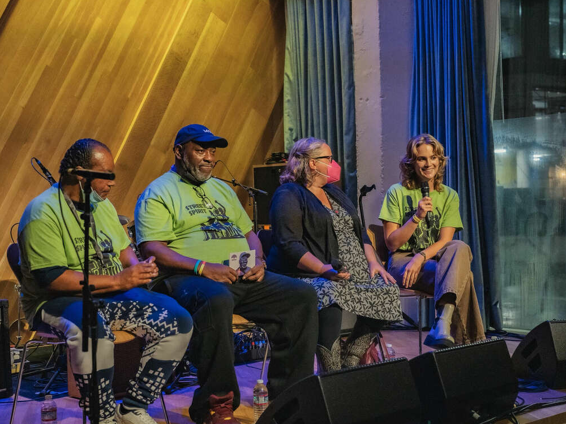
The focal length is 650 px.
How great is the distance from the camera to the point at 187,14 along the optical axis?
5032 mm

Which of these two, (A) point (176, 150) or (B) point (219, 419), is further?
(A) point (176, 150)

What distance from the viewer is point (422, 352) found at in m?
3.98

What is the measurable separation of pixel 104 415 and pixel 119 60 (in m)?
3.00

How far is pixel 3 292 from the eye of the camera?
4.28 m

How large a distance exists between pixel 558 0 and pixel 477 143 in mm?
1164

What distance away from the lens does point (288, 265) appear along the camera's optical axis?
3.32m

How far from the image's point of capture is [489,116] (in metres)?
4.92

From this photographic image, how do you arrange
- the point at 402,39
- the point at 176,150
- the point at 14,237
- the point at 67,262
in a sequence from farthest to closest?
the point at 402,39, the point at 14,237, the point at 176,150, the point at 67,262

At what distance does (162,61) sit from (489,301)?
306 centimetres

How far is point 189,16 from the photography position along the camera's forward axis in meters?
5.05

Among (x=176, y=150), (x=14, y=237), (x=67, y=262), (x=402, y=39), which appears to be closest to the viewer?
(x=67, y=262)

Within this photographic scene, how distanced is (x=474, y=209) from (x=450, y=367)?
2.46 m

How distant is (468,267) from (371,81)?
7.12 feet

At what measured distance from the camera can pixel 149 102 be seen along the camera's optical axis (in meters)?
4.89

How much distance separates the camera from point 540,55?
4860 millimetres

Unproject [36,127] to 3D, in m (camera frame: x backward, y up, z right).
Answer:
(-4.35, 0.57, -1.67)

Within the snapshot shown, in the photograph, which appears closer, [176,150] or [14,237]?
[176,150]

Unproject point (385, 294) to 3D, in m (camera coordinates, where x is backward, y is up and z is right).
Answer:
(-3.17, -0.40, 0.50)

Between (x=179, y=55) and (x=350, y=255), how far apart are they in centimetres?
252

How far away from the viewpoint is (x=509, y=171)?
16.4 ft

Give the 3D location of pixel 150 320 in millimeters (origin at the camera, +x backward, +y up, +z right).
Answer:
(-2563, -430, -527)

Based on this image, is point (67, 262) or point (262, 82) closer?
point (67, 262)
